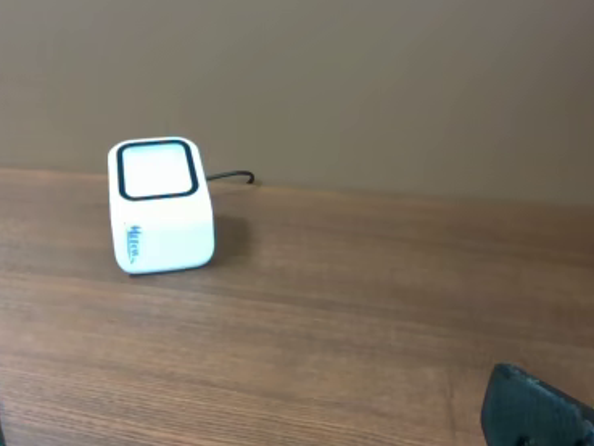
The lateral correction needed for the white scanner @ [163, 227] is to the left.
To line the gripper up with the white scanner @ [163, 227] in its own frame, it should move 6.2 cm to the left and 14.3 cm down.
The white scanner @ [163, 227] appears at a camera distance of 45.6 cm.
